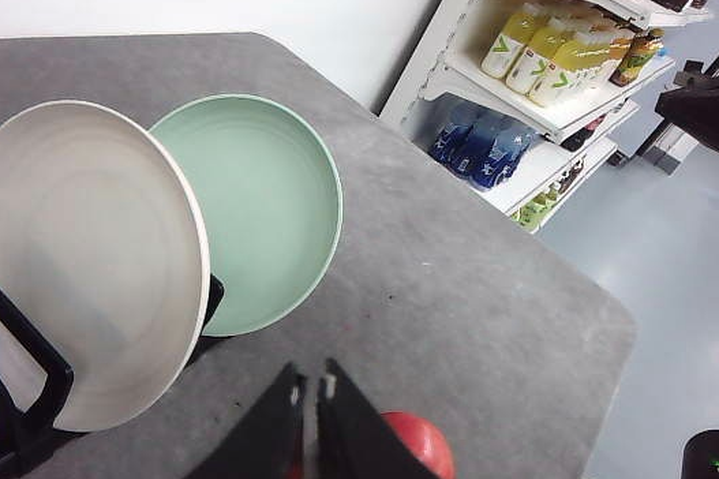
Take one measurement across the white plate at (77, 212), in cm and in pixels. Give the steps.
Actual size ≈ 19.8 cm
Edge pixels: (24, 112), (164, 389)
Size in pixels = √((164 - 24)² + (389 - 112)²) = 310 px
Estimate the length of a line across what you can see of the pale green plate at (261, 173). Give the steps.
Actual size ≈ 19.4 cm
Edge pixels: (228, 94), (287, 313)
Size in pixels = √((287 - 228)² + (313 - 94)²) = 227 px
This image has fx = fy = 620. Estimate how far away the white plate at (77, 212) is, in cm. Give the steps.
Depth = focal length · actual size / size in pixels = 620 · 19.8 / 310 = 39.6 cm
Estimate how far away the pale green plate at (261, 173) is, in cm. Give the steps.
Depth = focal length · actual size / size in pixels = 620 · 19.4 / 227 = 53.0 cm
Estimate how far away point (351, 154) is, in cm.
91.6
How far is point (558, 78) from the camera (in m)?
1.578
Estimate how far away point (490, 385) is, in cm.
64.4
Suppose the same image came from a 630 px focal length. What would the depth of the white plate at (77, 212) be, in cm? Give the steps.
Depth = focal length · actual size / size in pixels = 630 · 19.8 / 310 = 40.2 cm
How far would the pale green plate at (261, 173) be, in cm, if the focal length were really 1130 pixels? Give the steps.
Depth = focal length · actual size / size in pixels = 1130 · 19.4 / 227 = 96.6 cm
